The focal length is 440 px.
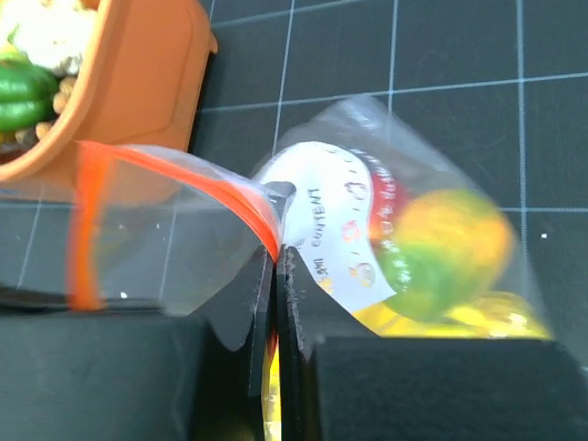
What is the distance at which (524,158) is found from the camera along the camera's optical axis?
0.334 metres

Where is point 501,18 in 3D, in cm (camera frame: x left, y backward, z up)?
(-17.6, -36.5, 17.2)

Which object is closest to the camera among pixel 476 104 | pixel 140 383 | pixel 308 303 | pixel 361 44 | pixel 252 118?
pixel 140 383

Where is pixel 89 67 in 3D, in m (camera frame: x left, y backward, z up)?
(0.141, -0.290, 0.105)

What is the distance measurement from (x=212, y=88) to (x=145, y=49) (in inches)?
4.79

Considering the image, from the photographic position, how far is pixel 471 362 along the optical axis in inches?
1.35

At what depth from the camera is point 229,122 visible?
44.5 cm

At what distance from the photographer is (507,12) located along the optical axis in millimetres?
365

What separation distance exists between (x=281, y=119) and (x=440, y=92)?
14.7cm

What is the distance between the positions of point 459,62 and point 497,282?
0.621 feet

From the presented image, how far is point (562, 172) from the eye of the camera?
0.322 m

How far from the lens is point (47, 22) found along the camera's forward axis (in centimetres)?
42.0

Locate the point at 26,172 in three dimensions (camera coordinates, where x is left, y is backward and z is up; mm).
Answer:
(189, -299, 34)

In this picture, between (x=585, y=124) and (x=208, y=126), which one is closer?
(x=585, y=124)

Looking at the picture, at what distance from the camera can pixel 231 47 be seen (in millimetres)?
468

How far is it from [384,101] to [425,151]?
6.2cm

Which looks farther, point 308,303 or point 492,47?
point 492,47

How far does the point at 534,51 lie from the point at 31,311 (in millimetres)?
391

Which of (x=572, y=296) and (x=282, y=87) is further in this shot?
(x=282, y=87)

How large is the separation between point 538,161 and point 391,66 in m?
0.149

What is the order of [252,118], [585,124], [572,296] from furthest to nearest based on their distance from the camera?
[252,118]
[585,124]
[572,296]

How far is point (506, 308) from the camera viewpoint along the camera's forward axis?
30.3cm

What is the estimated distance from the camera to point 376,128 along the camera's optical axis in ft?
1.252
